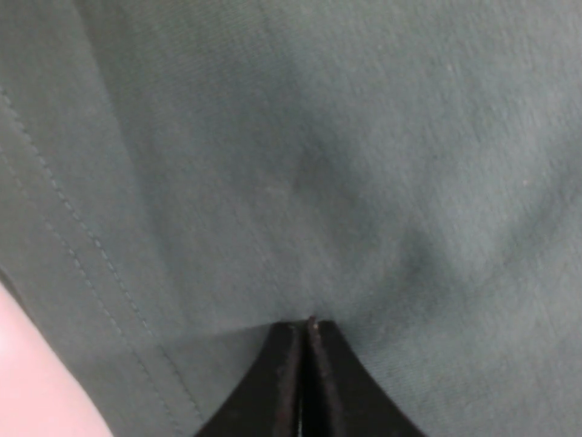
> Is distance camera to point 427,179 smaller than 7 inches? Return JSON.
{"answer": true}
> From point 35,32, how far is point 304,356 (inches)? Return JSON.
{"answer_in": 2.9}
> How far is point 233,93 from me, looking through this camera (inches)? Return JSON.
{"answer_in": 3.8}
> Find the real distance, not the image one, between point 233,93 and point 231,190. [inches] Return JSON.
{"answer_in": 0.7}
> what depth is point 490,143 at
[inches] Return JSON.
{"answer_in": 3.8}
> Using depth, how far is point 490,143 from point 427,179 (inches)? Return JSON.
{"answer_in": 0.5}
